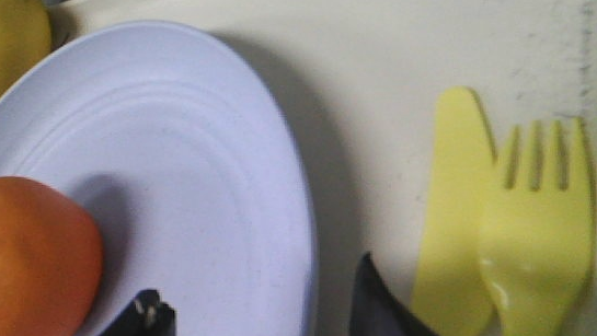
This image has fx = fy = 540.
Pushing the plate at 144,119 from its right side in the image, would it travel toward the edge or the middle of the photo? the edge
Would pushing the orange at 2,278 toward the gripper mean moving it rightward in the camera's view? yes
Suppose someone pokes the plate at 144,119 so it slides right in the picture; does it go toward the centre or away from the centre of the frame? toward the centre
